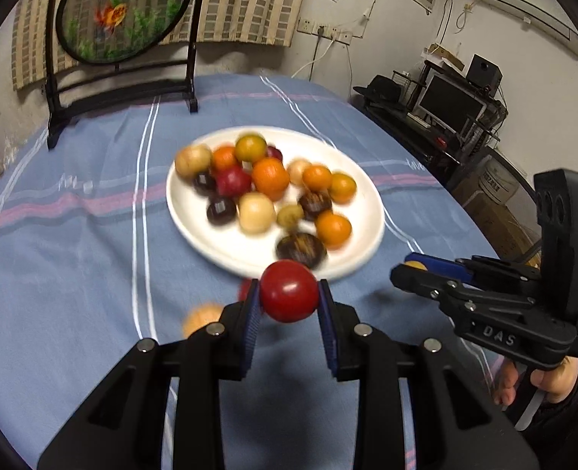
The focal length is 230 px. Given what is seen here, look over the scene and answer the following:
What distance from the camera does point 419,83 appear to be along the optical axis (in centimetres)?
108.8

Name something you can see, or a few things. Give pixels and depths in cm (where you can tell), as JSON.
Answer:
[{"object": "white plate", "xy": [197, 231]}, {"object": "red fruit", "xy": [289, 290], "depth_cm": 10.5}]

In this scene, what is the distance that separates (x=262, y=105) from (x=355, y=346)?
50.1 centimetres

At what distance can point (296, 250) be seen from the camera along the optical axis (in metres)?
0.20

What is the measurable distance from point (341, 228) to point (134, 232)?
0.714 ft

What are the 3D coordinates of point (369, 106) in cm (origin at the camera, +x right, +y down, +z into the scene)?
(47.3, -74.1, 115.1)

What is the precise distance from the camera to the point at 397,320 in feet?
0.69

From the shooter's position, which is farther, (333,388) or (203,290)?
(203,290)

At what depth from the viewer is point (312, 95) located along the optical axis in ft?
1.79

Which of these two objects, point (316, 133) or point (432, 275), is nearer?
point (432, 275)

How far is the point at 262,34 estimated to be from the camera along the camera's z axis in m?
0.73

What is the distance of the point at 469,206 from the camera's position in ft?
3.10

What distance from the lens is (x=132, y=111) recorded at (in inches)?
14.56

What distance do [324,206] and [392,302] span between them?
130 millimetres

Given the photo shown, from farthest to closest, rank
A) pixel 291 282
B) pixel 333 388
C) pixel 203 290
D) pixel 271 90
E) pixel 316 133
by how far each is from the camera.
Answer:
pixel 271 90 → pixel 316 133 → pixel 203 290 → pixel 333 388 → pixel 291 282

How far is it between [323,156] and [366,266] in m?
0.18

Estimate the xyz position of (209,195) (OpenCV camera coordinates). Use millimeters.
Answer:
(-88, -44, 246)

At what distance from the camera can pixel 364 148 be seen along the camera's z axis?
0.41 metres
